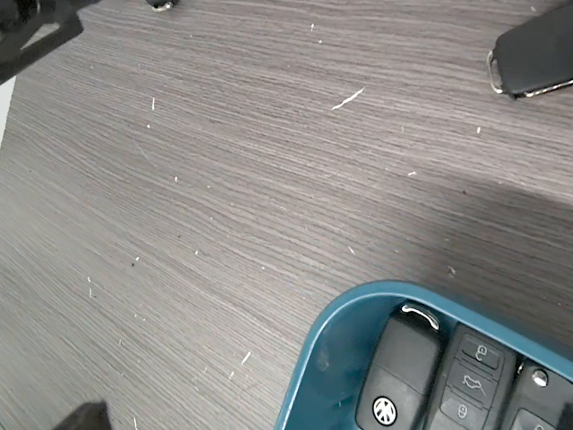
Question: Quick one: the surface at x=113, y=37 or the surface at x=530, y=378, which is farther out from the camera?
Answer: surface at x=113, y=37

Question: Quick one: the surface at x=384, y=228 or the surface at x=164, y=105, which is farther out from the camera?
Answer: surface at x=164, y=105

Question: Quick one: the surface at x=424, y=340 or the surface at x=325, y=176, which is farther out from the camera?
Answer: surface at x=325, y=176

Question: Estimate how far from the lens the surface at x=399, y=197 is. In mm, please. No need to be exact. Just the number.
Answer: 262

